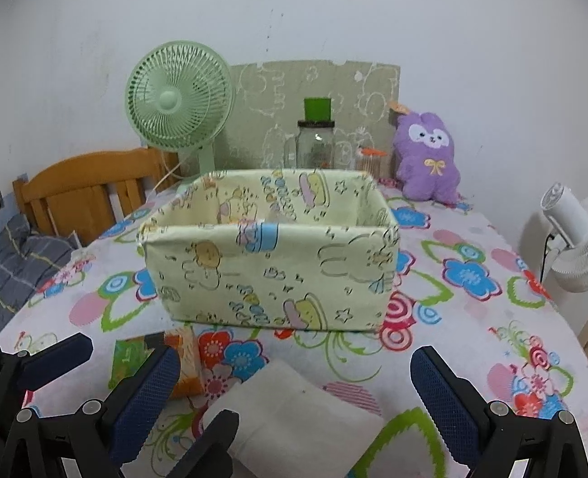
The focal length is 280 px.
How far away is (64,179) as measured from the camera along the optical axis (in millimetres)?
732

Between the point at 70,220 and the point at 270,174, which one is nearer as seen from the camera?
the point at 270,174

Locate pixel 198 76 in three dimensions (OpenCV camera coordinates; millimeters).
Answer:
(-157, -275, 391)

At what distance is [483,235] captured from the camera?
0.381 metres

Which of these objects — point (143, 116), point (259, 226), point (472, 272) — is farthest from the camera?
point (143, 116)

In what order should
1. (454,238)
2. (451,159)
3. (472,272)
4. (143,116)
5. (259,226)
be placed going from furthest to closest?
1. (451,159)
2. (143,116)
3. (454,238)
4. (472,272)
5. (259,226)

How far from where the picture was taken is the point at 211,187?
315mm

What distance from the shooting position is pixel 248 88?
59.4cm

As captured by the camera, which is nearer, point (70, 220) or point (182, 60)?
point (182, 60)

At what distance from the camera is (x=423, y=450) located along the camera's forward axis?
124 millimetres

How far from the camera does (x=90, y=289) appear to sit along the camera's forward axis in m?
0.284

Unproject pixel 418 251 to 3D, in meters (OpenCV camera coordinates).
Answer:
(0.162, 0.014, 0.336)

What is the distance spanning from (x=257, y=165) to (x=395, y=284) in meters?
0.506

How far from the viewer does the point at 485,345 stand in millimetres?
193

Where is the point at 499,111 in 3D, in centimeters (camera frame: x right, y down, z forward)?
(50.9, -33.8, 50.3)

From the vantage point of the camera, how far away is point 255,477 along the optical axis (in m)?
0.117

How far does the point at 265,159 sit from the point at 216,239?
528mm

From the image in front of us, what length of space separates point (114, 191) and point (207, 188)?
0.665 metres

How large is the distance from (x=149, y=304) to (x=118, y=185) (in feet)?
2.116

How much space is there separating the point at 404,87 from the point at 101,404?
2.295 ft

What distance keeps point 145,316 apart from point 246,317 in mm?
114

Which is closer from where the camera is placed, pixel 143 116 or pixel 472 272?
pixel 472 272

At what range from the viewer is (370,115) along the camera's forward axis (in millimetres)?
585
